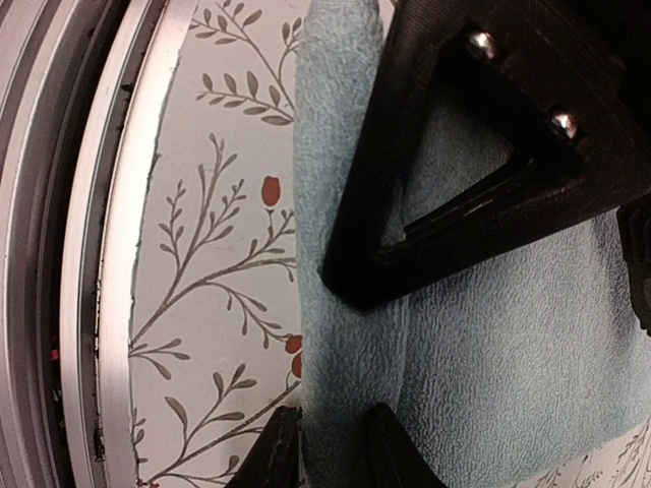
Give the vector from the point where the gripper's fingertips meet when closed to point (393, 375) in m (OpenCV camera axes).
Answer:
(0.018, -0.014, 0.000)

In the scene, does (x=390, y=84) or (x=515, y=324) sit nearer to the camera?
(x=390, y=84)

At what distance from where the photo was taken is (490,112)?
76mm

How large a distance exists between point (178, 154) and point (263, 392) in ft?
0.248

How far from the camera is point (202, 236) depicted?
0.309ft

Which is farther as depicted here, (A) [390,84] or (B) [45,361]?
(B) [45,361]

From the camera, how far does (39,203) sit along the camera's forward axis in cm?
9.0

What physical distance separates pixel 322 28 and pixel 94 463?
16.4 cm

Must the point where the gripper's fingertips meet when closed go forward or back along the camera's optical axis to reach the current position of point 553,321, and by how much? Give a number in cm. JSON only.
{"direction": "forward", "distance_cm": 1.8}

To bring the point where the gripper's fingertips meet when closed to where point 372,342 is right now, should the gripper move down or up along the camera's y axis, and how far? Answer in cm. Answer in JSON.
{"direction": "up", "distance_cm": 2.5}

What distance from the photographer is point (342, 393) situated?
86mm

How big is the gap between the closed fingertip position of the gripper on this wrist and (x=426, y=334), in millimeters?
38

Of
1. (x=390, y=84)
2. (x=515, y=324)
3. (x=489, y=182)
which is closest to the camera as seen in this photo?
(x=390, y=84)

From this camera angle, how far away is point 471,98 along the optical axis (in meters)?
0.076

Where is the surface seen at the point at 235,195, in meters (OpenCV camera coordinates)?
(-0.026, -0.013, 0.096)

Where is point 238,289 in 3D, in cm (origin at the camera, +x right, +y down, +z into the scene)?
(-2.5, 1.4, 9.6)

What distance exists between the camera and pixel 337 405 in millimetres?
85

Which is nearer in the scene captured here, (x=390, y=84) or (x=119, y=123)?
(x=390, y=84)

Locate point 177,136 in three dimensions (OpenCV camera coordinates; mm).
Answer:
(-44, -31, 92)

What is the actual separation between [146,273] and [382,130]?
0.075m

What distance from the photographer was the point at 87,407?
0.090 metres

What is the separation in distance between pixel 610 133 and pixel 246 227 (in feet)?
0.297

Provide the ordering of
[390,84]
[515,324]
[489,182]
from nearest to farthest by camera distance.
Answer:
1. [390,84]
2. [489,182]
3. [515,324]

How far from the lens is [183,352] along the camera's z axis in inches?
3.66

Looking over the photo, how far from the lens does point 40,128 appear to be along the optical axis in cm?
8.5

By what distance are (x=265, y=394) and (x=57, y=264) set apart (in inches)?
3.23

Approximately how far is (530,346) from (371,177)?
0.303 ft
